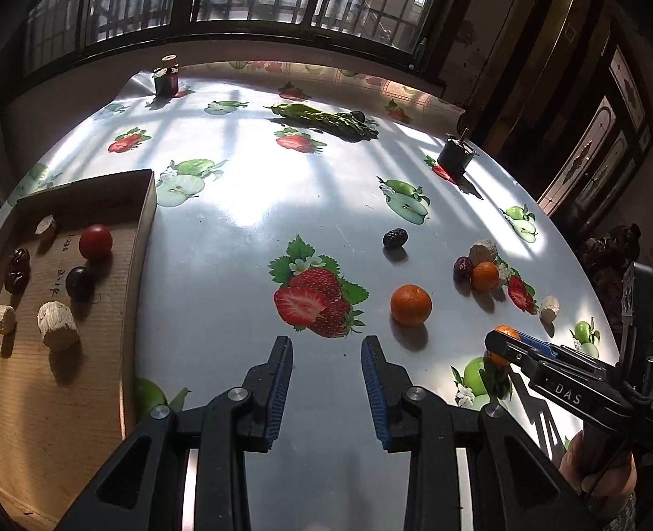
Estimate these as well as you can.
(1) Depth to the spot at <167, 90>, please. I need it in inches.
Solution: 15.8 in
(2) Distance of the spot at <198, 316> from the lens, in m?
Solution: 0.162 m
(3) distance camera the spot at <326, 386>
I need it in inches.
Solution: 6.1 in
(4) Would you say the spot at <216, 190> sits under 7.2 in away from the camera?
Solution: nope
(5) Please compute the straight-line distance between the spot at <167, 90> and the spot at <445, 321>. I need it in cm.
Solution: 64.9 cm
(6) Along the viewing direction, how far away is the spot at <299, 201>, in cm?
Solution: 25.8 cm
